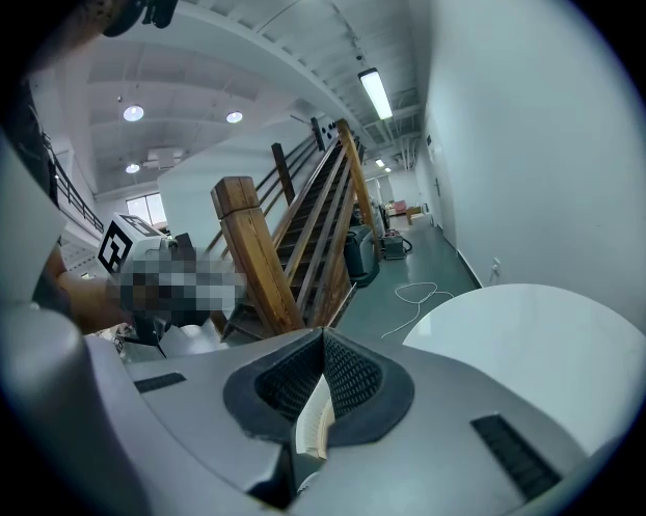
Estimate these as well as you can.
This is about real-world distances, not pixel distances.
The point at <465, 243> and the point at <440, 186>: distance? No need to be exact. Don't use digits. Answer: one hundred thirty centimetres
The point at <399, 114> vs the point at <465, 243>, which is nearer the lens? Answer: the point at <465, 243>
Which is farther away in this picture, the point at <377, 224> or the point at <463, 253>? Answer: the point at <377, 224>
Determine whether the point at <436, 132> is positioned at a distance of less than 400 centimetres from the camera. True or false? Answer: true
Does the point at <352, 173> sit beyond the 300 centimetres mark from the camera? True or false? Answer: false
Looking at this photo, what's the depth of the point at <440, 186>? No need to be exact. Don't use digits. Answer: two hundred thirteen centimetres
